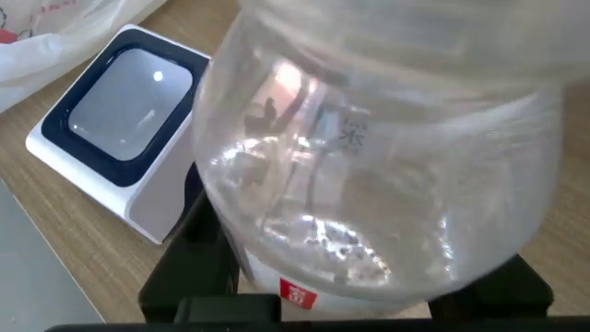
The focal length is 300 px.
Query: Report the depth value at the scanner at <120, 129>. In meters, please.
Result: 0.18 m
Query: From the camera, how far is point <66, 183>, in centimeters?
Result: 24 cm
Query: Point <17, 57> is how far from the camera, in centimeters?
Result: 24 cm
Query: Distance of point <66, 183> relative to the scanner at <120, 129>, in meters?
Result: 0.10 m
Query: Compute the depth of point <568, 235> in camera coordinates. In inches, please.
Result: 7 in
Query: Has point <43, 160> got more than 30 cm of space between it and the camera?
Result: Nope
